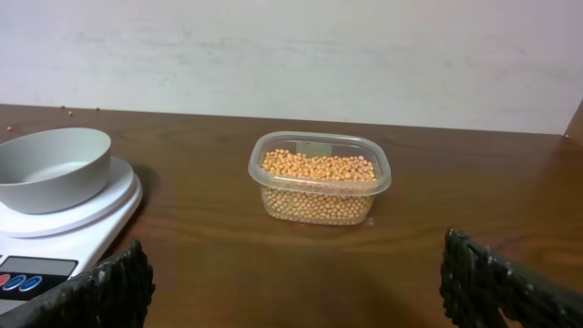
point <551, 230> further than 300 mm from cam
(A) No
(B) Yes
B
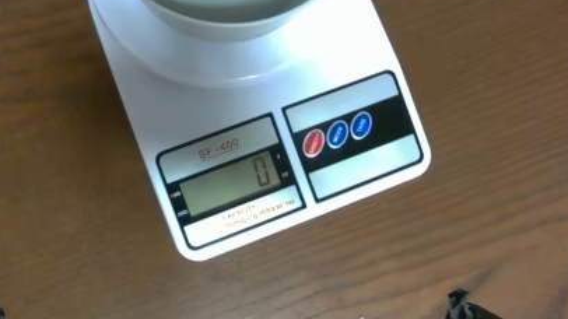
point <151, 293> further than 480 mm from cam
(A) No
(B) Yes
A
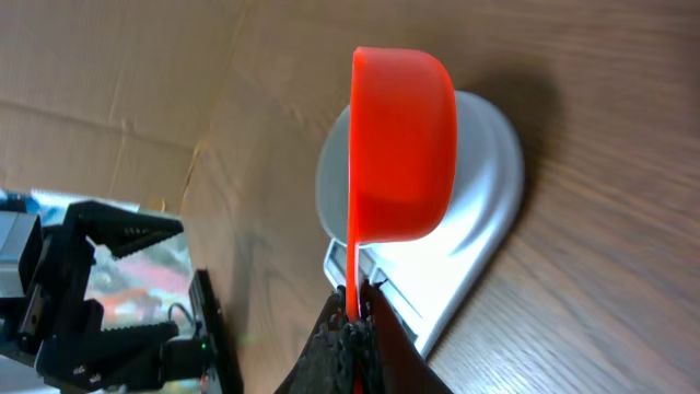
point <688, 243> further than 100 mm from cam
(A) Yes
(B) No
A
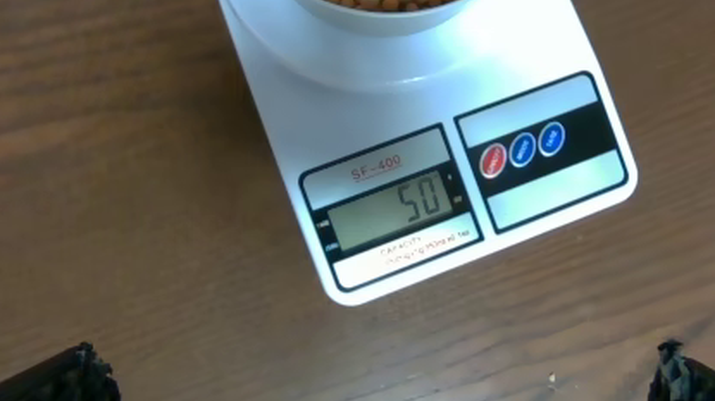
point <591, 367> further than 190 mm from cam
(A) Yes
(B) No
A
